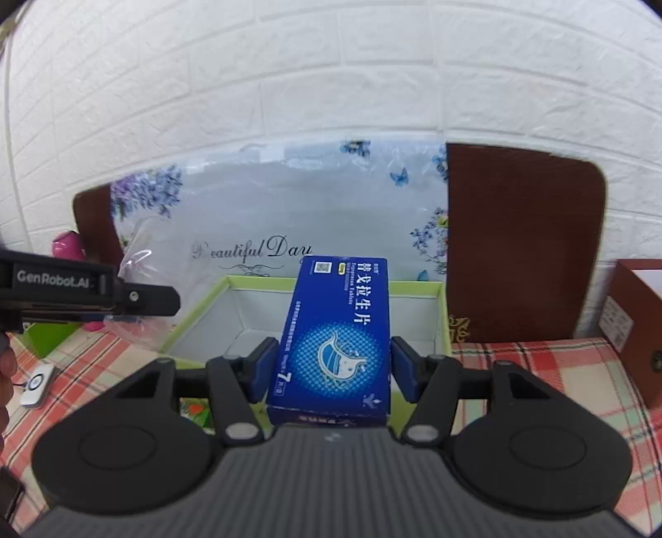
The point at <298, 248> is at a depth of 36.1 cm.
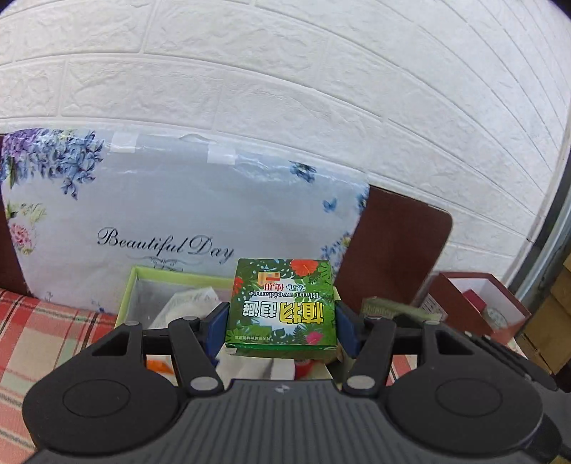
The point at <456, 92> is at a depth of 29.3 cm.
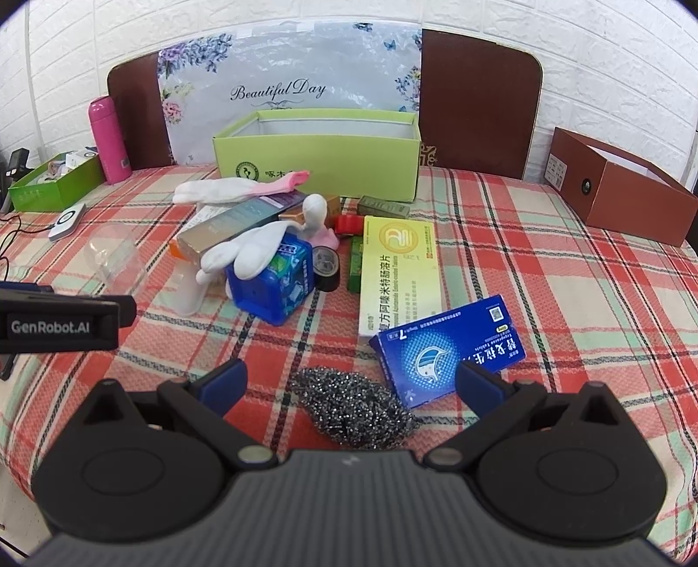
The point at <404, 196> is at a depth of 41.2 cm.
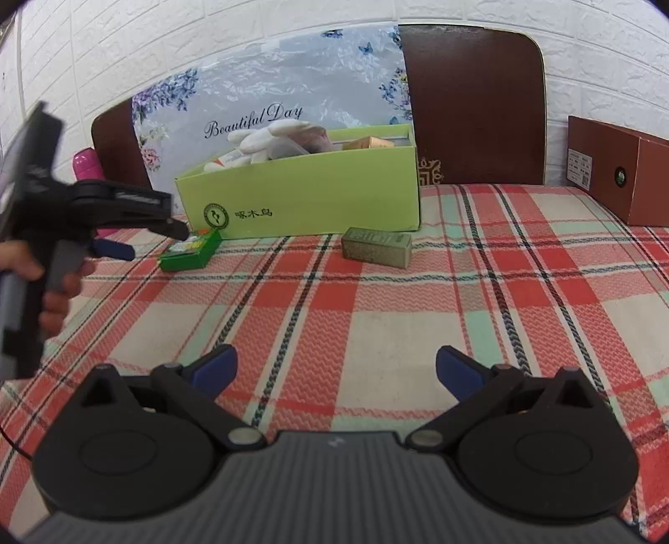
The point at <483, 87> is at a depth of 34.7 cm.
